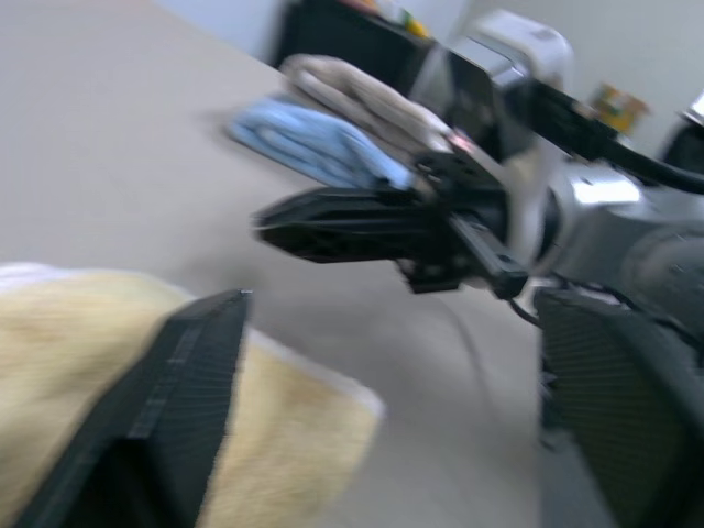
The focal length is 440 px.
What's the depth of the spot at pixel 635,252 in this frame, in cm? 22.0
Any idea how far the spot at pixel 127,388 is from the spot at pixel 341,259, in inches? 5.2
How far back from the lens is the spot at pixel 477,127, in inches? 6.9
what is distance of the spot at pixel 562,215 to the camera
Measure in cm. 21.2
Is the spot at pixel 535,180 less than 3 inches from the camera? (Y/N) N
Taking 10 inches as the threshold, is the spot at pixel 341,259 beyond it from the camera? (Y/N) N
